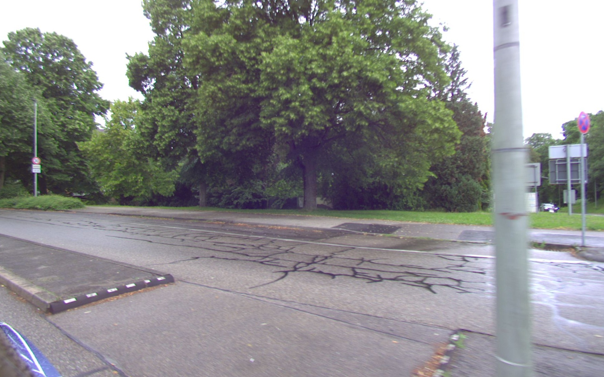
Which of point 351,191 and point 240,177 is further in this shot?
point 351,191

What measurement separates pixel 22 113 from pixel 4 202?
795cm

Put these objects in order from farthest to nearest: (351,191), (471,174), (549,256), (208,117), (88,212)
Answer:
(351,191) → (471,174) → (88,212) → (208,117) → (549,256)

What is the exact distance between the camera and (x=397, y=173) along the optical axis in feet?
66.7

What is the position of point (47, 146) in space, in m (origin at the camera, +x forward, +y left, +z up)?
(31.46, 24.72, 4.01)

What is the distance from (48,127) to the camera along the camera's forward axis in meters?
32.4

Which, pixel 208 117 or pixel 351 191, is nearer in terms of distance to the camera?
pixel 208 117

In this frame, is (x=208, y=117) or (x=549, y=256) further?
(x=208, y=117)

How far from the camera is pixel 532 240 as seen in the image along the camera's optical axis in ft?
31.4

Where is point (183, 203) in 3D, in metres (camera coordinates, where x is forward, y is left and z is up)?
(40.64, 14.66, -1.75)

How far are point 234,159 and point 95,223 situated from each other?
24.0 feet

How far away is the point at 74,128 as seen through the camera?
3430 cm

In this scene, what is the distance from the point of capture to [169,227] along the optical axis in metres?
13.7

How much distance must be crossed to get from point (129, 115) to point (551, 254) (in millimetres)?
34722

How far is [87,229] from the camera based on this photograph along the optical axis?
1252 cm

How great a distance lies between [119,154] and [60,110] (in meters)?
10.4

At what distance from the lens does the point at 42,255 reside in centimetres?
667

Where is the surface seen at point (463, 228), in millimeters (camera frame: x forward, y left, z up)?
(12444, -5945, -1458)

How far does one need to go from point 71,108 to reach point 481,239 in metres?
41.2

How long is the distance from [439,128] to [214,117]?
10.7 metres

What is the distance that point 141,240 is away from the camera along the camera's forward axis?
9.83m

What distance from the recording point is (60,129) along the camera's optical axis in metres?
32.9

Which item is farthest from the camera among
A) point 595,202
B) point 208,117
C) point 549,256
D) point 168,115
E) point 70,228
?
point 595,202
